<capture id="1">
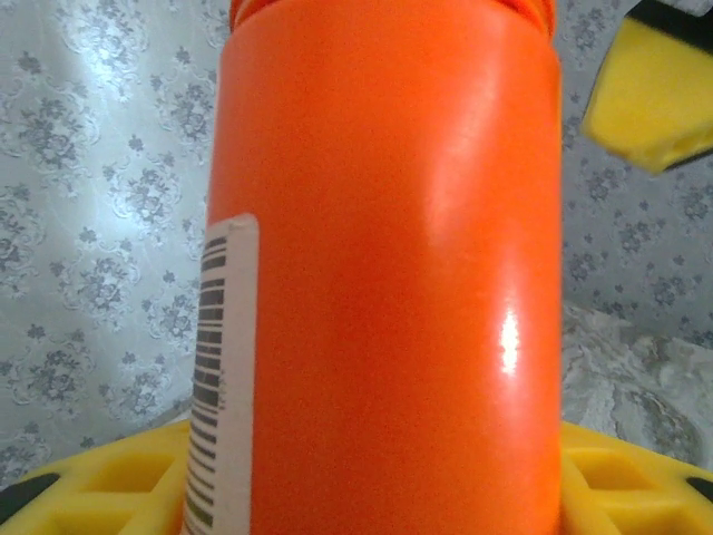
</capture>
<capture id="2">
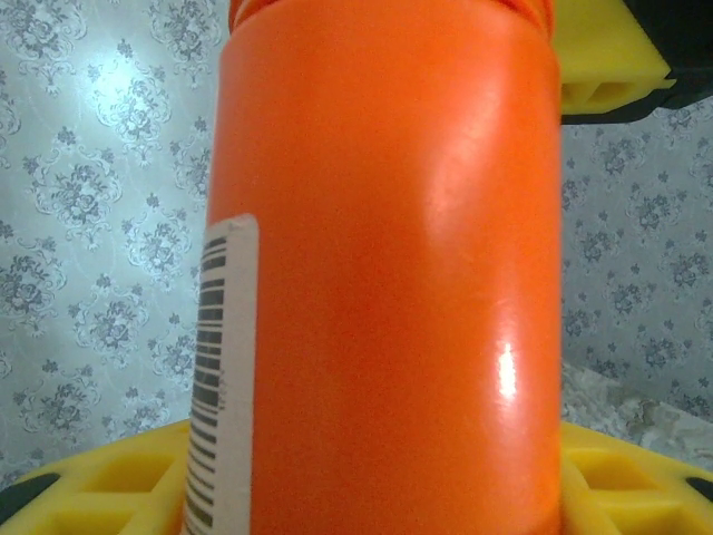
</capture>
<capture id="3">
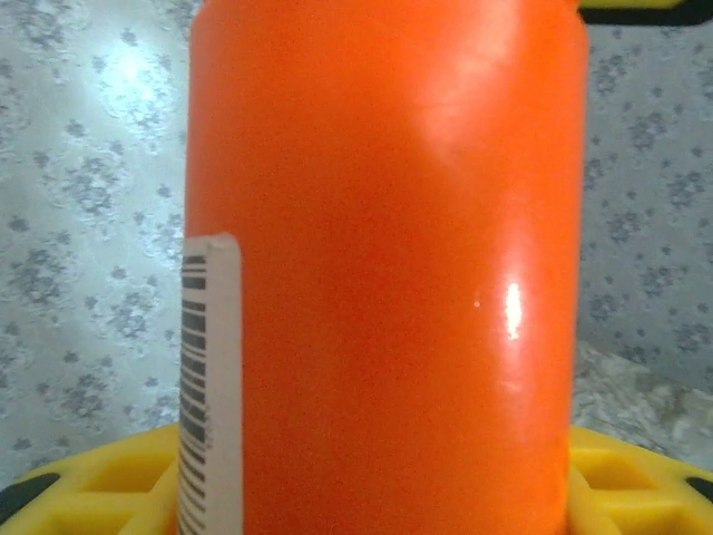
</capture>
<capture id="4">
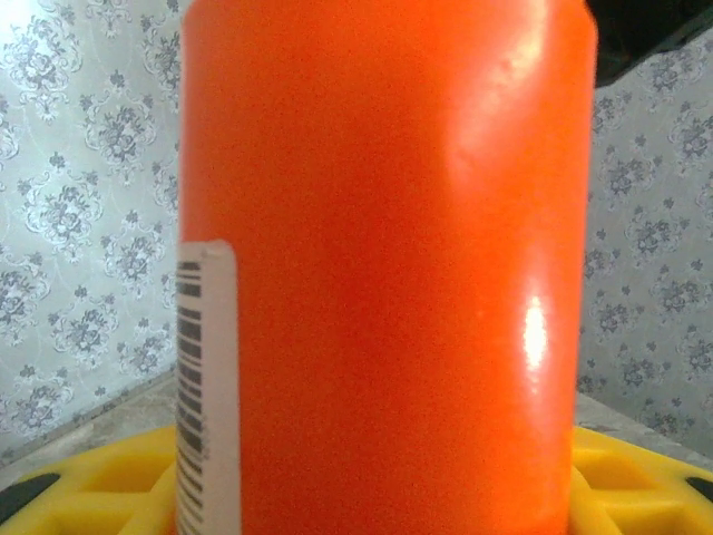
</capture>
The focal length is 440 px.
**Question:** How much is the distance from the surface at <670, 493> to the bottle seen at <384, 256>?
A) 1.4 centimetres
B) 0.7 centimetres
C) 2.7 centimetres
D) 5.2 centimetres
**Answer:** D)

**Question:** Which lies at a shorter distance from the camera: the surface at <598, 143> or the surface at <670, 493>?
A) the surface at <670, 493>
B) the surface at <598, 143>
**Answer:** A)

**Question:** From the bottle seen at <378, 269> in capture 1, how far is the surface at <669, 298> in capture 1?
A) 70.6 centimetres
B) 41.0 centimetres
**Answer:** A)

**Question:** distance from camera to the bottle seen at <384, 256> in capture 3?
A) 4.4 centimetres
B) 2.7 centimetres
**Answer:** A)

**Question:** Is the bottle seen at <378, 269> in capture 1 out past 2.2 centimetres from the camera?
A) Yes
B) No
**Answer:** A)

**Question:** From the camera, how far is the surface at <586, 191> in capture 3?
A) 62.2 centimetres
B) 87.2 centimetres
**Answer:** A)

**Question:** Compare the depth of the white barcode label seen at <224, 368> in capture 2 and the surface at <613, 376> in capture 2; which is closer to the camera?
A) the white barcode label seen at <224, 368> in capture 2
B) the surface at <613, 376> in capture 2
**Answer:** A)

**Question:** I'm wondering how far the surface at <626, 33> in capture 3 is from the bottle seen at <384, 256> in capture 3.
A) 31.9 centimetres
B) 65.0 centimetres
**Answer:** B)

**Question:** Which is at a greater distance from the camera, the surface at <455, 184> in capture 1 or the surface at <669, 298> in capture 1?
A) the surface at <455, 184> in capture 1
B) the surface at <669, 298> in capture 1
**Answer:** B)

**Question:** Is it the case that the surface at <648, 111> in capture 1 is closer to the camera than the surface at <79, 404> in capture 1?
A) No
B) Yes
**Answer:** B)

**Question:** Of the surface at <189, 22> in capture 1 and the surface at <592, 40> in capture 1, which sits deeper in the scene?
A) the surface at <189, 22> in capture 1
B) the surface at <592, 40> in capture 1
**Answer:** B)

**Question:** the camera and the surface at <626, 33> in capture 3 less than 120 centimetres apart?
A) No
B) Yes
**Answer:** B)

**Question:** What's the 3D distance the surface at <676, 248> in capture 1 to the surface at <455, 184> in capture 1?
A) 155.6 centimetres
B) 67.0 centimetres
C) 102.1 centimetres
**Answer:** B)

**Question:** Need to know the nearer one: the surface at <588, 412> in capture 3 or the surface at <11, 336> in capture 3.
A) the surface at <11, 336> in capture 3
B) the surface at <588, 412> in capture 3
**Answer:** A)

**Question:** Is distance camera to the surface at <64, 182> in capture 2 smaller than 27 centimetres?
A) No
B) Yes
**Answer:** A)

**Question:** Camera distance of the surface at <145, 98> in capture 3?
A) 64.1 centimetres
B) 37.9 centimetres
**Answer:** B)

